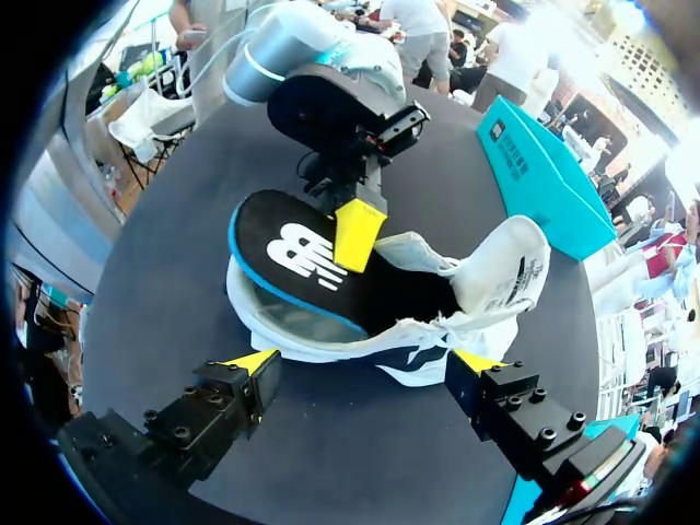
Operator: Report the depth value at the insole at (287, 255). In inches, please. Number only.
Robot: 4.2
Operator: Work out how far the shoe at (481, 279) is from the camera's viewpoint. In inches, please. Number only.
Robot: 5.5
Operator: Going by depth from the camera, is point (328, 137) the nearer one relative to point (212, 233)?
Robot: Yes
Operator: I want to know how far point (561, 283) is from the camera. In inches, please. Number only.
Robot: 13.6
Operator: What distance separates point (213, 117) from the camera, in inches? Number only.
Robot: 12.8
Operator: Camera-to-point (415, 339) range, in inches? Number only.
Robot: 5.4
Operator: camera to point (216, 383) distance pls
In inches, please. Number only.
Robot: 2.4
